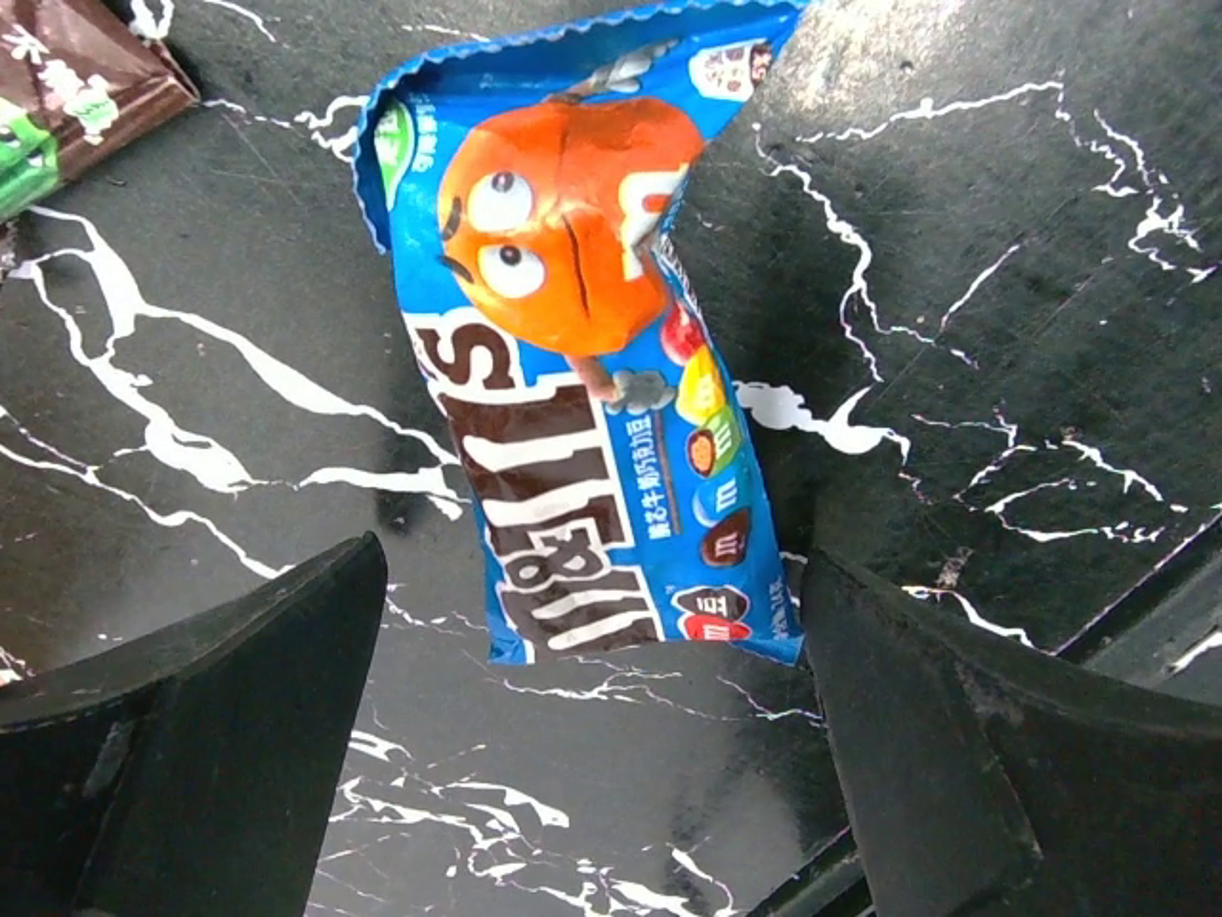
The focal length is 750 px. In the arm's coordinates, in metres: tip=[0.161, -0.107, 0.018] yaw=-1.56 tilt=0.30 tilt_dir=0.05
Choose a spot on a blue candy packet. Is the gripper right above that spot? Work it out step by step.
Blue candy packet: pixel (524, 161)
Spot straight below the gripper: (587, 558)
Gap right in the image ≈ -0.006 m
Gap up in the image ≈ 0.080 m
Image right, in the arm's axes = (cos(yaw), sin(yaw)) = (cos(-1.56), sin(-1.56)) = (0.011, -1.000)
Image up, in the arm's axes = (-sin(yaw), cos(yaw)) = (1.000, 0.011)
Move = gap right × image right + gap up × image up = -0.006 × (0.011, -1.000) + 0.080 × (1.000, 0.011) = (0.080, 0.007) m
Target = tip + move = (0.161, -0.107) + (0.080, 0.007) = (0.241, -0.100) m
Length of the move = √(0.080² + 0.007²) = 0.080 m
Lined up (within 0.02 m)? 0.080 ≥ 0.02, so no
